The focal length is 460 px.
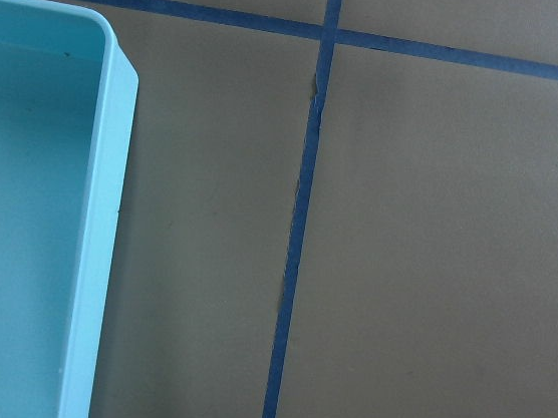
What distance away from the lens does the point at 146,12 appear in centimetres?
31.8

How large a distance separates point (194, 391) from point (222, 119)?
0.677 ft

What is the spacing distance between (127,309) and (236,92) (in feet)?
0.585

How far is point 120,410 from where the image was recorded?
0.353 metres

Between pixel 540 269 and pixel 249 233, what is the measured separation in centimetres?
23.0

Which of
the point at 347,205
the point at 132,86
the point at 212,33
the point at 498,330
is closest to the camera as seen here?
the point at 132,86

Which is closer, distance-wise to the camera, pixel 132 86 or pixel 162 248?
pixel 132 86

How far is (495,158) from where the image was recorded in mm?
354

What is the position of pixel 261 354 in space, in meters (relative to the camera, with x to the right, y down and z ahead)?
(-0.014, 0.111, 0.357)

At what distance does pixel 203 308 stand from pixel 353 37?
0.748ft

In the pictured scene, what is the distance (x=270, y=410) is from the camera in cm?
36.3

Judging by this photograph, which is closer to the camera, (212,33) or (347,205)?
(212,33)

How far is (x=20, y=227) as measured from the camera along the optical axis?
1.063 ft

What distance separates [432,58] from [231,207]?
184 millimetres

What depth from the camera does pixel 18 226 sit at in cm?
32.4

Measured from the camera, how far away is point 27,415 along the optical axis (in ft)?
1.116

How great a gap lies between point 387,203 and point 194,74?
171 millimetres

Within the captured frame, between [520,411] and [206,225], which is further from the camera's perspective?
[520,411]

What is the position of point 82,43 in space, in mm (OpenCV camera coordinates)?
(-117, -99, 271)

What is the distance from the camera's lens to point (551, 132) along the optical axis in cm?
35.6

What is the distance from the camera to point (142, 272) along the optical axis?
34.1 cm

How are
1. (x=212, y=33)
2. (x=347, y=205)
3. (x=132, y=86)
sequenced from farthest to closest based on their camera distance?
(x=347, y=205)
(x=212, y=33)
(x=132, y=86)

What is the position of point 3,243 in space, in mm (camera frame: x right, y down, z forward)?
(-195, 24, 324)
